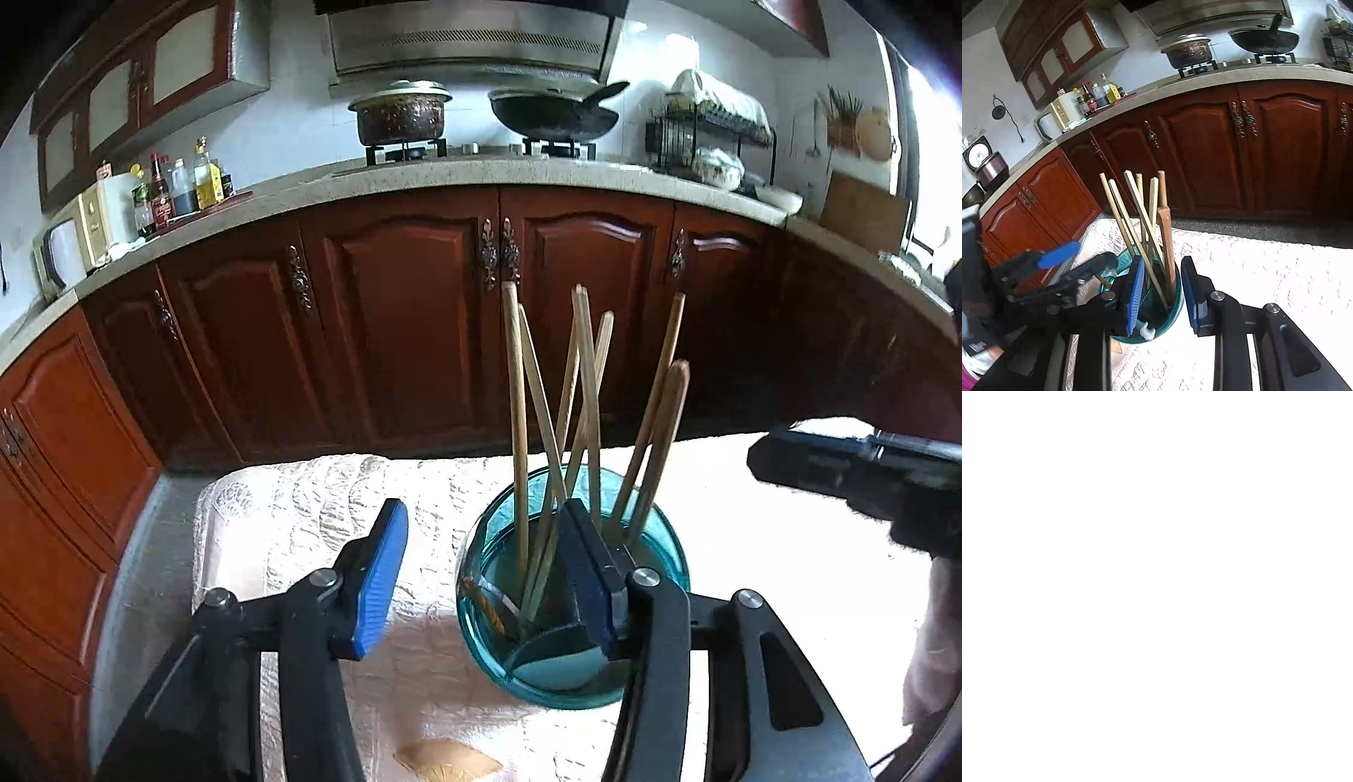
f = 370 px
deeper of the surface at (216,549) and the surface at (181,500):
the surface at (181,500)
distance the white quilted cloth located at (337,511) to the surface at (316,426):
73 centimetres
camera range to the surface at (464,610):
16 centimetres
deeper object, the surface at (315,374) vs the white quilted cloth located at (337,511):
the surface at (315,374)
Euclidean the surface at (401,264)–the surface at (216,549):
62 centimetres
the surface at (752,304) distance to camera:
82 centimetres
